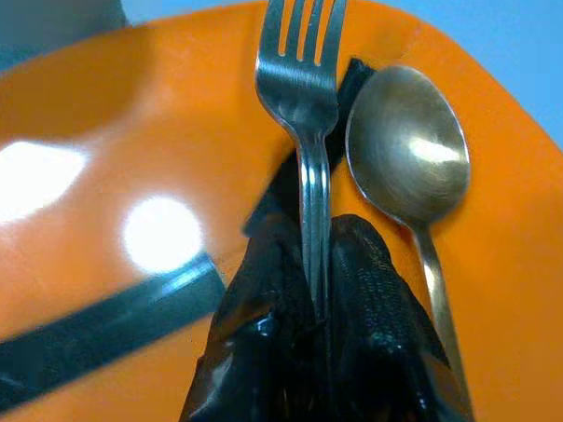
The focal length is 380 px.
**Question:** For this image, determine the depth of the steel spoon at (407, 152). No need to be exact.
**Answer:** 13 centimeters

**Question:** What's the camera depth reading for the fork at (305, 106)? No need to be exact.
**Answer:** 11 centimeters

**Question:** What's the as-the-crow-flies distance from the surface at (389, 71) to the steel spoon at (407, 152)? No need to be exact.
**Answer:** 3 centimeters

